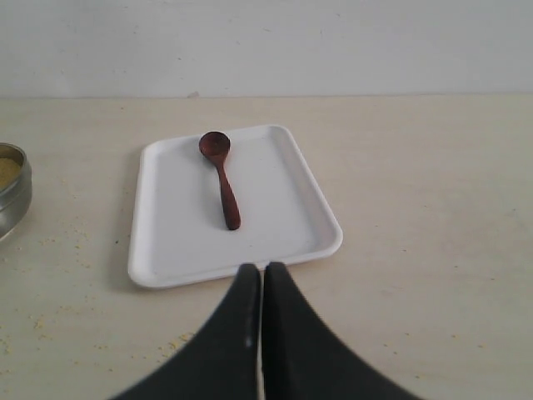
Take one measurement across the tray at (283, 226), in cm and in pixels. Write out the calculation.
True size ≈ 19.3 cm
Edge pixels: (133, 219), (319, 188)
Size in the image = √((319 − 133)² + (219 − 188)²) = 189 px
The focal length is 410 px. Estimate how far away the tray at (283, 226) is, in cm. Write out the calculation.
Distance from the camera = focal length × true size ÷ size in the image = 410 × 19.3 ÷ 189 = 41.9 cm
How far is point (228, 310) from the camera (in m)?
0.088
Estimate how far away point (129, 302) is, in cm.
34.0
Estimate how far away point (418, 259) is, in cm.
35.8
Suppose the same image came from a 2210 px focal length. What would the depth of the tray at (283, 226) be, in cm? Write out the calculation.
Distance from the camera = focal length × true size ÷ size in the image = 2210 × 19.3 ÷ 189 = 225.7 cm
